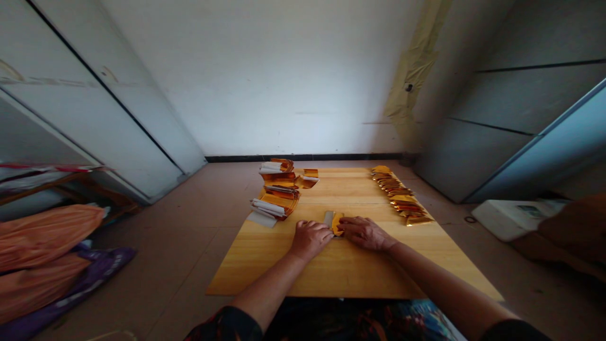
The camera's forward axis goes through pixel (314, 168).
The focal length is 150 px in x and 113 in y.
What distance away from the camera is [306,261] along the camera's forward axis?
334 millimetres

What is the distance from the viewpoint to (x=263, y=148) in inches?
68.43

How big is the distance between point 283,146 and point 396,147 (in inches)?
53.53

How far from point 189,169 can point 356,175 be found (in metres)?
1.80

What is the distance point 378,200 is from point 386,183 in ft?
0.43

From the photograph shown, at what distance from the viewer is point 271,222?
46.7cm

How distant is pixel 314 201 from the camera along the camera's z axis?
21.64 inches

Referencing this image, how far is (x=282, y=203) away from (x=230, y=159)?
172.9 centimetres

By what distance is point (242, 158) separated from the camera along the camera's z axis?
73.89 inches

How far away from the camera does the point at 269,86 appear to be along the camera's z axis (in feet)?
4.30

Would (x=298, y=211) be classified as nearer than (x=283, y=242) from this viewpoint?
No

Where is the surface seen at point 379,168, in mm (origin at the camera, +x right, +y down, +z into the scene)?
(314, -2, 725)

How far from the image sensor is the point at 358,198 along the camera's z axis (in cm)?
56.0

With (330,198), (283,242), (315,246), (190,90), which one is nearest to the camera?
(315,246)

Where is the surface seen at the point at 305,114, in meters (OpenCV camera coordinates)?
(-0.087, -0.719, 1.482)

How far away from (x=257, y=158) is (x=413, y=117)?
178.0cm

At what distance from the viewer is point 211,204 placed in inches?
46.96

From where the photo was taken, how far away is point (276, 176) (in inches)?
28.10

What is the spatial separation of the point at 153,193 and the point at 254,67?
1.68m

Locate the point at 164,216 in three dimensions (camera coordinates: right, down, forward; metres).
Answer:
(-1.114, 0.475, 1.107)

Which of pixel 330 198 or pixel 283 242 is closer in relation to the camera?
pixel 283 242

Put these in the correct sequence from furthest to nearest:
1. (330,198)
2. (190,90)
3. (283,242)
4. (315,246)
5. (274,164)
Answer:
(190,90), (274,164), (330,198), (283,242), (315,246)

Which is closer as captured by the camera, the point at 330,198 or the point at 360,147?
the point at 330,198
